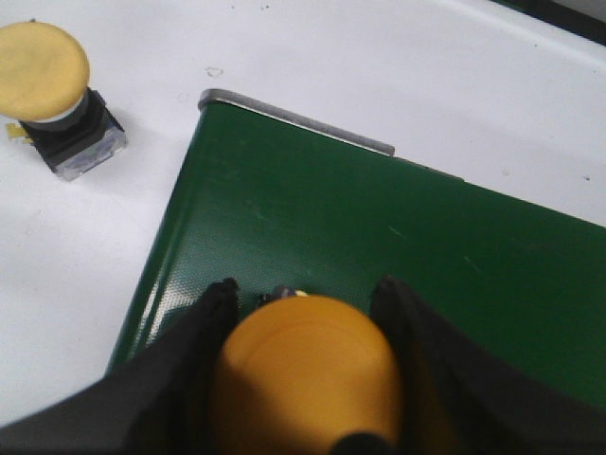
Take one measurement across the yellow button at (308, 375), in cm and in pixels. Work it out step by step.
Physical span ≈ 3.9 cm
Edges: (215, 375), (399, 375)
Span in the image = 399 − 215 = 184 px
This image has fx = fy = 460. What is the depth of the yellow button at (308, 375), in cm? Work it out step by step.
Depth = focal length × physical span / span in the image = 460 × 3.9 / 184 = 9.8 cm
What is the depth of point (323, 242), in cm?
17.6
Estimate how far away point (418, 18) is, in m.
0.296
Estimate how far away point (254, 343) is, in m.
0.099
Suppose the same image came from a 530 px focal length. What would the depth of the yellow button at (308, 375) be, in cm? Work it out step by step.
Depth = focal length × physical span / span in the image = 530 × 3.9 / 184 = 11.2 cm
